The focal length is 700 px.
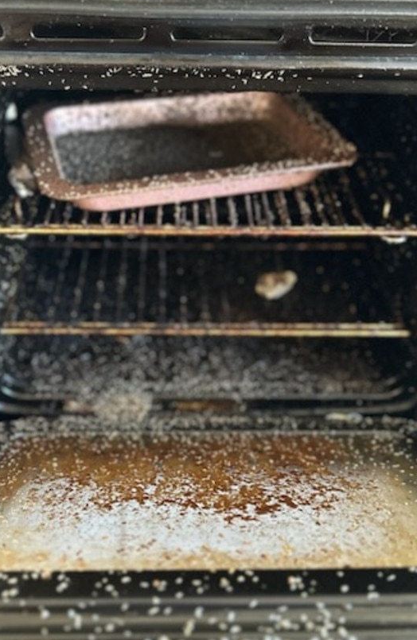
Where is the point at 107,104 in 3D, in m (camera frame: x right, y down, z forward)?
(-0.18, -0.38, 1.25)

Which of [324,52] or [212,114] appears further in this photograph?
[212,114]

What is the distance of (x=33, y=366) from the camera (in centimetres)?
124

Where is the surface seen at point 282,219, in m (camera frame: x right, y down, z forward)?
(0.11, -0.15, 1.06)

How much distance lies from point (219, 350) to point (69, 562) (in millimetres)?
645

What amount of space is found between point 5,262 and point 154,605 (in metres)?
0.75

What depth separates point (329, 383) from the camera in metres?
1.22

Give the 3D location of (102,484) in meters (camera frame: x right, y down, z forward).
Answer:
(-0.13, 0.20, 0.84)

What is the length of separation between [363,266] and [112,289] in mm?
504

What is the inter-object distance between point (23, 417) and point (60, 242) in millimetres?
409

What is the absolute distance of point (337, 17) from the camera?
2.41 ft

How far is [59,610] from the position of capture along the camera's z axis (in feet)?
2.18

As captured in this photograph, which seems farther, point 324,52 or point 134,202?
point 134,202

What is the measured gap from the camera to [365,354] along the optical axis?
1.29 metres

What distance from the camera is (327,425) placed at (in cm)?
108

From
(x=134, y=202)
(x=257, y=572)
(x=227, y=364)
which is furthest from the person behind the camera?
(x=227, y=364)

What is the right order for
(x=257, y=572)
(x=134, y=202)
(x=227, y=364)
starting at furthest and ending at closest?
1. (x=227, y=364)
2. (x=134, y=202)
3. (x=257, y=572)

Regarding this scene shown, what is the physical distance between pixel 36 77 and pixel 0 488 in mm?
482

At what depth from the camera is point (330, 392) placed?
119 centimetres

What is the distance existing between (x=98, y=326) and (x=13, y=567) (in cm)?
52

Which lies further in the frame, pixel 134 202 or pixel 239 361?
pixel 239 361

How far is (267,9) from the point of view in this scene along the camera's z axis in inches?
28.6

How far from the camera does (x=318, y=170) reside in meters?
1.06
